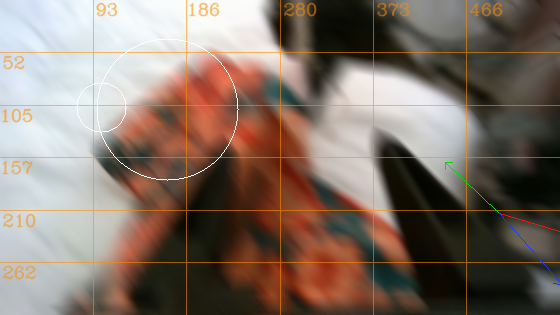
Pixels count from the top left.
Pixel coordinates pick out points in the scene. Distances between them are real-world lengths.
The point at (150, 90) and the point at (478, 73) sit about 157.3 centimeters from each other.
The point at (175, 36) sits 52.6 centimeters from the camera.
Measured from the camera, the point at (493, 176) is 46.4 centimeters away.
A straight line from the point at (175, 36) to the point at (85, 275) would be 41.7 centimeters long.
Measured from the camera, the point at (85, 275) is 35.3 centimeters away.
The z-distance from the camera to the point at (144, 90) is 45.6 centimeters.
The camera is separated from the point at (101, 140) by 40.9 centimeters.
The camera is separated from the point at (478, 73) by 140.3 centimeters.
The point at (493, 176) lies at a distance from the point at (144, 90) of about 59.1 centimeters.
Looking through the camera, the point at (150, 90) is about 45.8 centimeters away.
